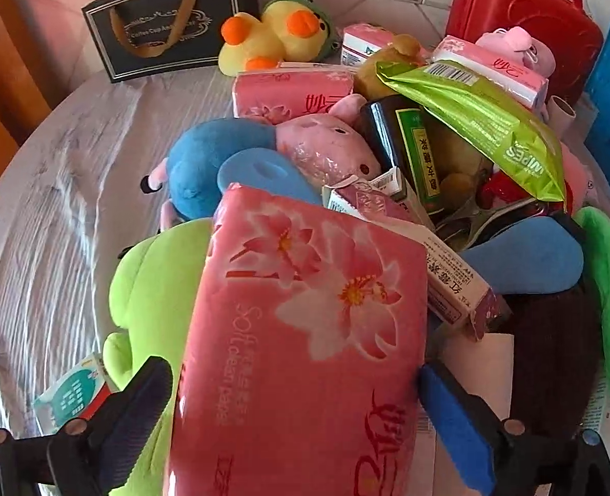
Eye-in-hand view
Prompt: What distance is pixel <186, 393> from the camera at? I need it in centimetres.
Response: 7.5 centimetres

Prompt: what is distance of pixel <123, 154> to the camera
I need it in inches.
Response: 13.6 inches

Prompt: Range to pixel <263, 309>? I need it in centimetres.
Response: 8.9 centimetres

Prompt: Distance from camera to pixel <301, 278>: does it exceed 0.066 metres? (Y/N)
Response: Y

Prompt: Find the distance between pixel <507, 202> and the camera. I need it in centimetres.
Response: 19.2 centimetres

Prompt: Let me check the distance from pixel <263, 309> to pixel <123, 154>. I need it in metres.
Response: 0.368 metres

